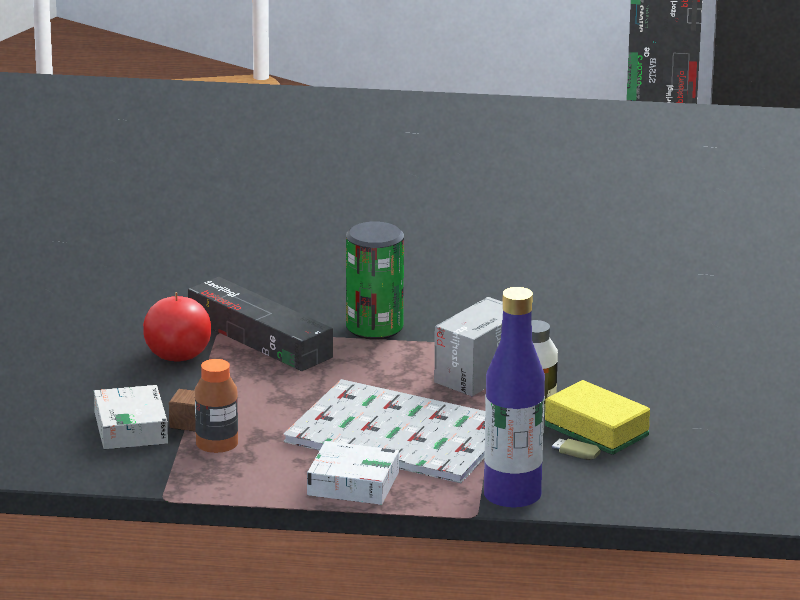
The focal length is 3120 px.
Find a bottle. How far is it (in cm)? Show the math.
Position in the image: (514, 409)
Endpoints: (511, 506), (518, 287)
Apparent size = √((518 − 511)² + (506 − 287)²) = 219 px
Real size ≈ 23.6 cm
Distance = focal length × real size ÷ apparent size = 3120 × 23.6 ÷ 219 = 336.2 cm
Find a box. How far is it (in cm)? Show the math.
Position in the image: (264, 324)
Endpoints: (249, 346), (271, 300)
Apparent size = √((271 − 249)² + (346 − 300)²) = 51 px
Real size ≈ 6.0 cm
Distance = focal length × real size ÷ apparent size = 3120 × 6.0 ÷ 51 = 367.1 cm
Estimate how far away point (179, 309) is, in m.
3.48
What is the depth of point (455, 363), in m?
3.44
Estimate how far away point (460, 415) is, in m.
3.38
